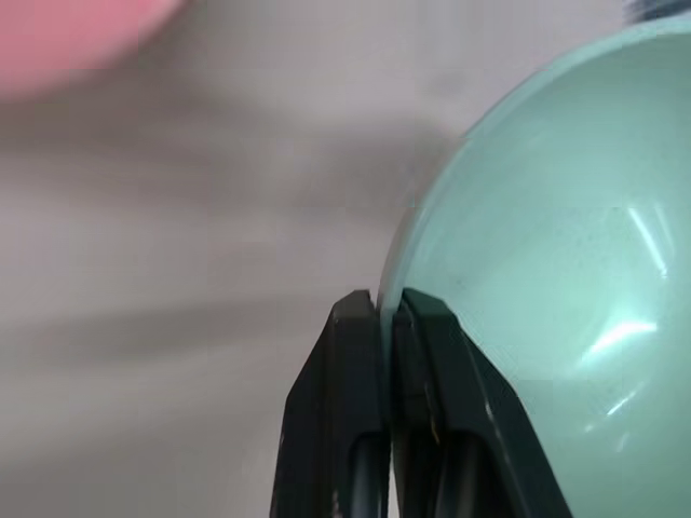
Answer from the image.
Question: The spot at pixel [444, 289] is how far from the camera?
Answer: Around 11.2 centimetres

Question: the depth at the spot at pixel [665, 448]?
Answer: Around 13.5 centimetres

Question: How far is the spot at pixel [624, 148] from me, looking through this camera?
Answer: Around 11.4 centimetres

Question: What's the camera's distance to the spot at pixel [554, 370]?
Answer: Around 13.1 centimetres

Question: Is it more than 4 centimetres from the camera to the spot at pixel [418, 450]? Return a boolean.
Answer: True

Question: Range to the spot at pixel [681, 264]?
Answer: Around 12.9 centimetres

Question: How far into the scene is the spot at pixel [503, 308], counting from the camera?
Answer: Around 12.3 centimetres

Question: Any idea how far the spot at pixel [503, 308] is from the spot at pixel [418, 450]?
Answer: Around 7.0 centimetres

